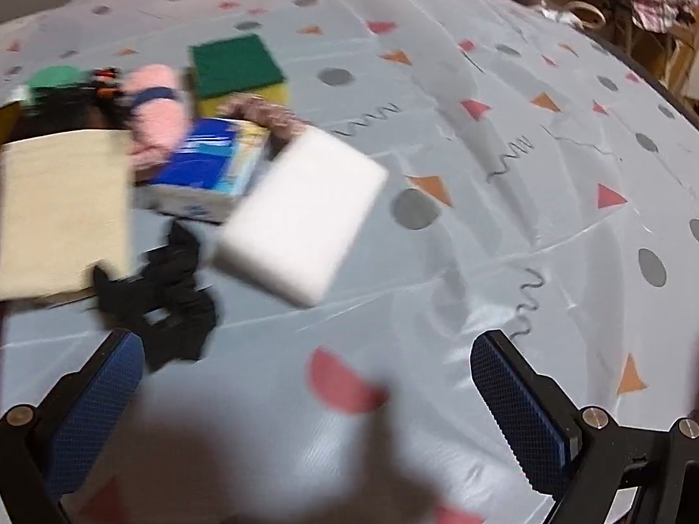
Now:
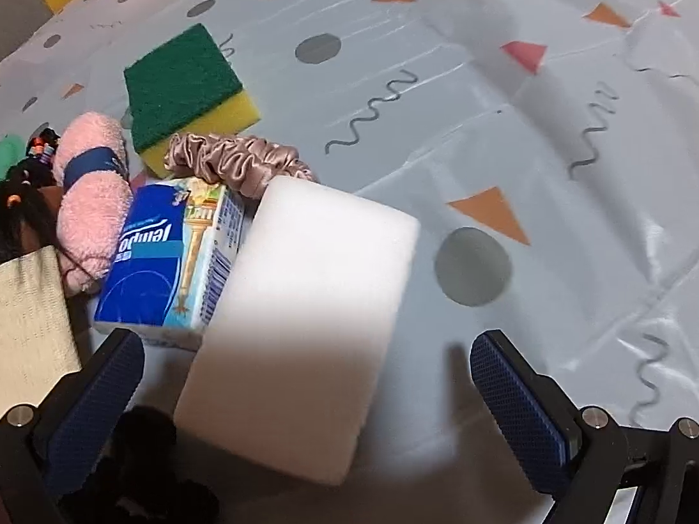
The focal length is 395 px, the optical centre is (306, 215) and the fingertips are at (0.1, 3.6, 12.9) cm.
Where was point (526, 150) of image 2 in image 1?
[461, 162]
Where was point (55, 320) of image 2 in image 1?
[120, 177]
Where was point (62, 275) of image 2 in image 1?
[129, 153]
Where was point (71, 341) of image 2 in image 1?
[131, 193]
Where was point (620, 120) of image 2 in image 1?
[530, 158]
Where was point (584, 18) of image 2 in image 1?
[527, 101]
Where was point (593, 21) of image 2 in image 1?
[534, 104]
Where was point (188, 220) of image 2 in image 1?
[240, 140]
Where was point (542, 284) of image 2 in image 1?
[457, 230]
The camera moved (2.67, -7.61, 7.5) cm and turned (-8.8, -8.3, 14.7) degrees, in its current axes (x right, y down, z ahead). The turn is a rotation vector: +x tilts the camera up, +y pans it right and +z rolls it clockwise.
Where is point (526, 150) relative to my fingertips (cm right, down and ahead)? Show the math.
In image 1: (461, 162)
Lens distortion: noticeable, but triangulation still works here
With the camera's turn undone = (461, 162) rotated by (8.8, 8.3, -14.7) degrees = (510, 42)
Parallax in y = 42 - 150 = -108 px
Pixels from centre = 42 - 215 = -173 px
Depth = (focal length · move down - pixels from centre · move ahead) / parallax = (395 · (-7.61) - (-173) · 7.5) / (-108) = (-3005.95 - (-1297.5)) / (-108) = -1708.45 / (-108) = 15.8 cm
Right of the camera ≈ 10.0 cm
Down from the camera ≈ -3.0 cm
Offset = (right, down, depth) - fingertips = (10.0, -3.0, 15.8) - (0.1, 3.6, 12.9) = (9.9, -6.6, 2.9) cm
If I closed now, would that point be between the fingertips? no
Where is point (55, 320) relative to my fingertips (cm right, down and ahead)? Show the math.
In image 1: (120, 177)
Lens distortion: too large to triangulate
Depth ≈ 14.1 cm
Right of the camera ≈ -10.9 cm
Down from the camera ≈ 4.5 cm
Offset = (right, down, depth) - fingertips = (-10.9, 4.5, 14.1) - (0.1, 3.6, 12.9) = (-11.0, 0.9, 1.2) cm
If I closed now, would that point be between the fingertips? no
